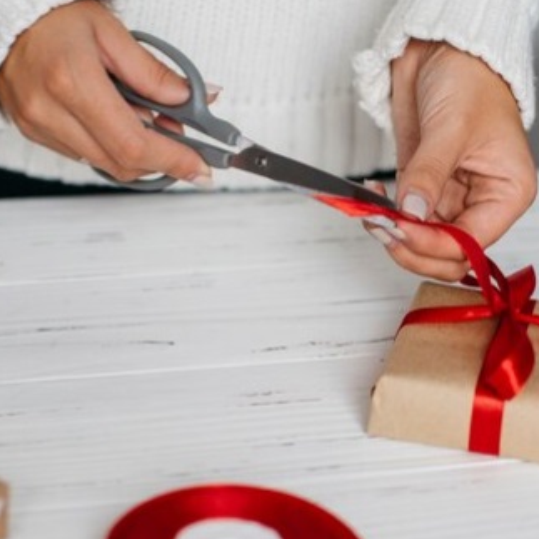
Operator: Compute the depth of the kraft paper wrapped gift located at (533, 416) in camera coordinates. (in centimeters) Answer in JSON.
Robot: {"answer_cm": 97.0}
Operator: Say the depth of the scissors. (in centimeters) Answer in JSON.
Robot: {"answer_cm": 108.0}
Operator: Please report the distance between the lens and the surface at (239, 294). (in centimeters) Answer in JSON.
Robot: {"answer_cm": 111.6}
